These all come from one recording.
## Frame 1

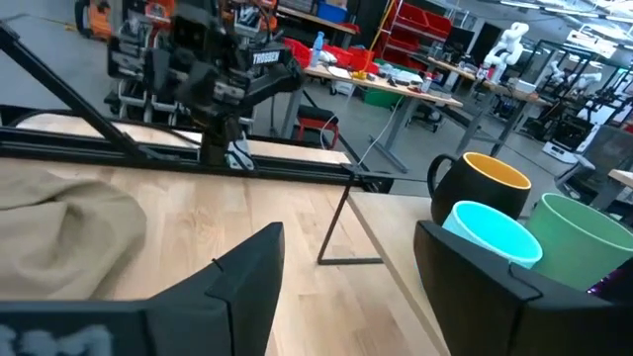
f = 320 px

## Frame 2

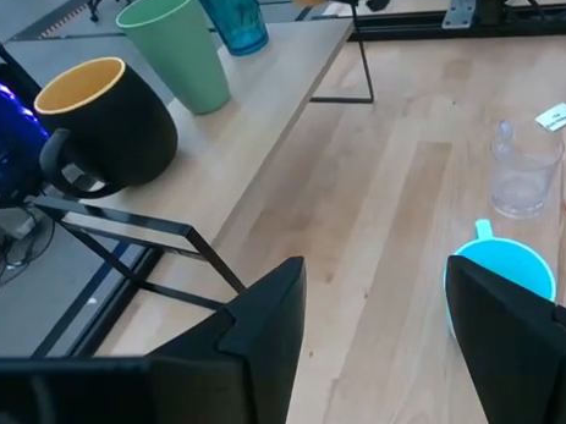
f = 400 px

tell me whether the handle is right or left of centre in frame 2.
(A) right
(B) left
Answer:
(B) left
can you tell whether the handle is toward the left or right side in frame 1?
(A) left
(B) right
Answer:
(B) right
